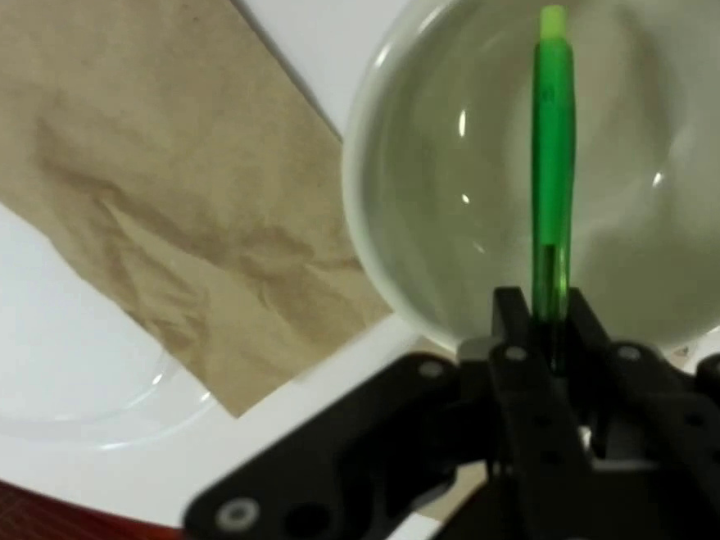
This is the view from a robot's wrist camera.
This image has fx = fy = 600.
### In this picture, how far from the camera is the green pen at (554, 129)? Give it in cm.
14.4 cm

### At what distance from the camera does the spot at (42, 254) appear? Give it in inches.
9.7 in

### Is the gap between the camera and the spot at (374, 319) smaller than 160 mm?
No

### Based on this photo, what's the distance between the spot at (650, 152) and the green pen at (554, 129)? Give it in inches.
2.8 in

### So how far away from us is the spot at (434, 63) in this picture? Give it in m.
0.174 m

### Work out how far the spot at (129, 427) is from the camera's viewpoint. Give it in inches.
12.1 in

